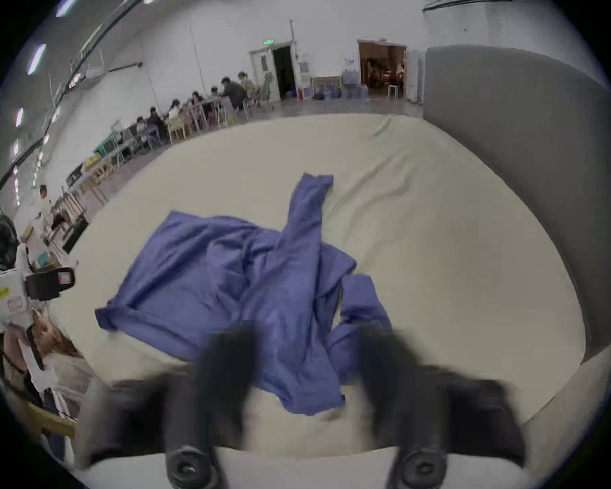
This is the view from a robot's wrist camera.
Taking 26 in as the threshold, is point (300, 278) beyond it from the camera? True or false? False.
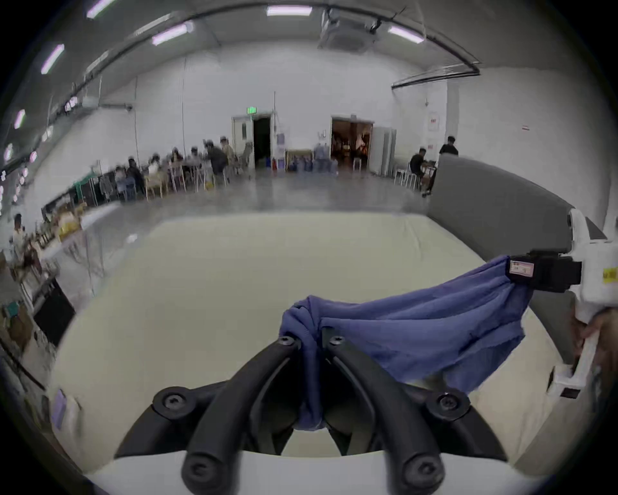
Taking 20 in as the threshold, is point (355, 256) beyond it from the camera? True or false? True.
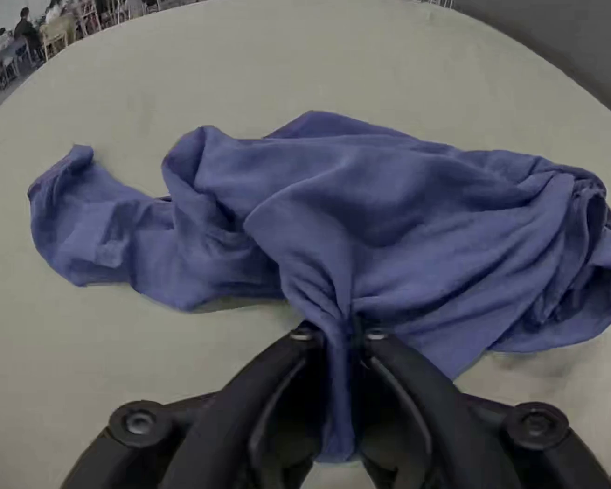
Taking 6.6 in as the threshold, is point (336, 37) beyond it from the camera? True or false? True.
